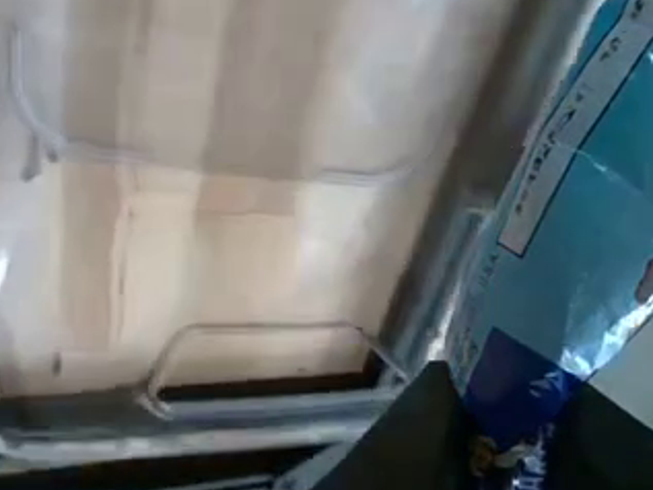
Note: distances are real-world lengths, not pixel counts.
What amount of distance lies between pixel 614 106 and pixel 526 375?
0.035 m

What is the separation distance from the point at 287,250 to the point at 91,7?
0.117 metres

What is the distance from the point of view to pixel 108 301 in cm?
27.9

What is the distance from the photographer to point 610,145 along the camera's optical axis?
0.078m

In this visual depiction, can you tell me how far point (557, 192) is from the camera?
7.9 centimetres

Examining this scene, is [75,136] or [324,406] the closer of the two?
[75,136]

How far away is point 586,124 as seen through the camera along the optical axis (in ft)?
0.260

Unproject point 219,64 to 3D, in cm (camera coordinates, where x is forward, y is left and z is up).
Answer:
(23.4, 3.5, 6.0)

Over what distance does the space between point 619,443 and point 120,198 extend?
0.217 m

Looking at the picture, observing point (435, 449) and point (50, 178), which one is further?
point (50, 178)

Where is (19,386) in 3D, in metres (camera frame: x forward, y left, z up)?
(0.292, 0.124, -0.058)

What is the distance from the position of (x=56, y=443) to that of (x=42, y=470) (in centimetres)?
2.0

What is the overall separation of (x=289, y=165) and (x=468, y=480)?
0.193 meters

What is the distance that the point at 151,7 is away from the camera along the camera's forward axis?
0.719 ft

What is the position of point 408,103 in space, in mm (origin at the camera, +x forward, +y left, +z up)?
(263, -33, 55)

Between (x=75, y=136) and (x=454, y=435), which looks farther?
(x=75, y=136)

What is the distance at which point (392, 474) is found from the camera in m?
0.066

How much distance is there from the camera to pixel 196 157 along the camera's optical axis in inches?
9.93

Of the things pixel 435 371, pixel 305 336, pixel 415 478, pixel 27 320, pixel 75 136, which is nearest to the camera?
pixel 415 478

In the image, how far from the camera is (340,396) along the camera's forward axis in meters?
0.355

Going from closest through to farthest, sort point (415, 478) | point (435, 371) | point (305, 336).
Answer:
1. point (415, 478)
2. point (435, 371)
3. point (305, 336)

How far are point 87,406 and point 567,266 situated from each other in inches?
10.79

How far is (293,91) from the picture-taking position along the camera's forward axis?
0.247m
